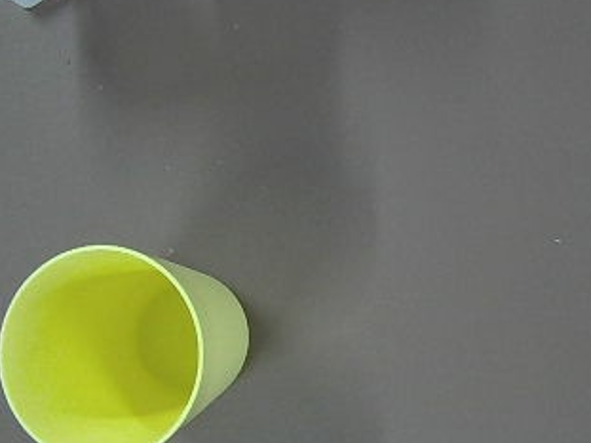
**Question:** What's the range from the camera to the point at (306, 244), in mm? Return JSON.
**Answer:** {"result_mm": 379}

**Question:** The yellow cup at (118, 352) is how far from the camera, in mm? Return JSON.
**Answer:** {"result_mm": 380}

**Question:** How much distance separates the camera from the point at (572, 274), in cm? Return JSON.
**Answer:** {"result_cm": 35.0}

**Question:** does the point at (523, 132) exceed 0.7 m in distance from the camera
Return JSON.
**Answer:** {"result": false}

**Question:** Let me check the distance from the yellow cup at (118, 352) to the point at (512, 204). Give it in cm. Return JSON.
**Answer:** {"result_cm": 17.5}

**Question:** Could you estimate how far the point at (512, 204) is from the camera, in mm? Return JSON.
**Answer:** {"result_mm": 358}

